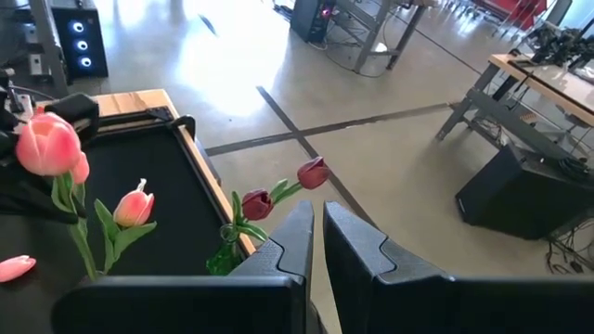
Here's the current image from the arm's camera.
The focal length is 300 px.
Operator: Identify the leaf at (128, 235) and give its position relative to the camera as x, y, z in centimeters, using the axes x right, y down, z forward.
Robot: (-19.8, 8.4, 35.7)
